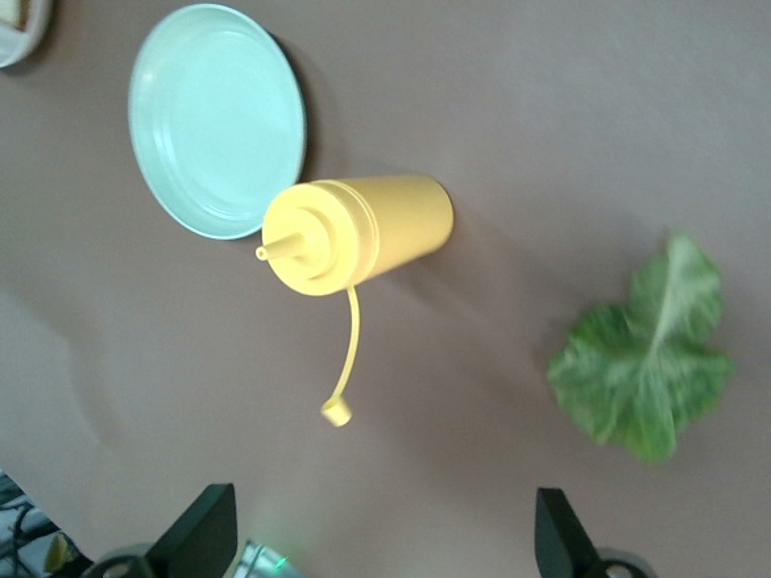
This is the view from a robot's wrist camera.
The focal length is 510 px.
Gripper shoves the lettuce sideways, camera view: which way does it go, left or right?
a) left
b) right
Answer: b)
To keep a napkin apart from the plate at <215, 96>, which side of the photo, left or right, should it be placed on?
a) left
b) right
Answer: b)
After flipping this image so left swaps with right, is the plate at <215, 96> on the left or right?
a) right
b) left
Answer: a)
